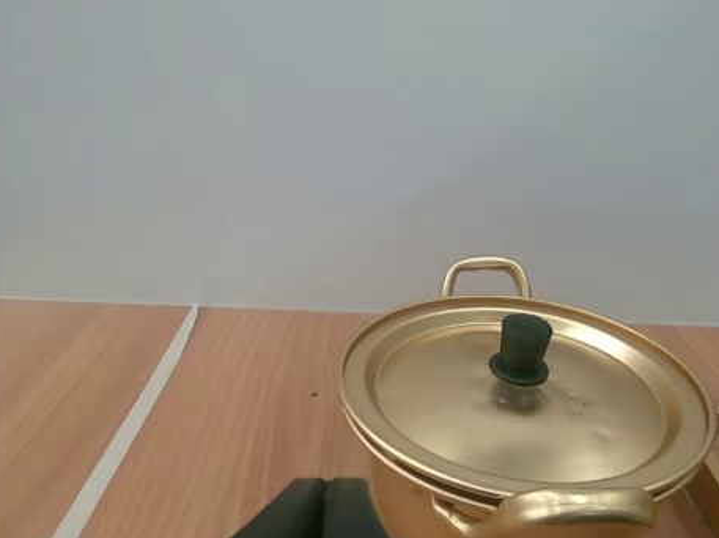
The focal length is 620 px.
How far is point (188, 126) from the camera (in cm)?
42.5
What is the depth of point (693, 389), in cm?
28.7
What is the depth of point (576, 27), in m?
0.39
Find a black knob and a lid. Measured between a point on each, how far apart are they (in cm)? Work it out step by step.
Black knob: pixel (518, 364), depth: about 27.7 cm
Lid: pixel (452, 383), depth: about 28.0 cm
Gap across the image: about 3.1 cm
Depth gap = 28.0 - 27.7 = 0.3 cm
Total distance = sqrt(gap across the image^2 + depth gap^2) = sqrt(3.1^2 + 0.3^2) = 3.1 cm
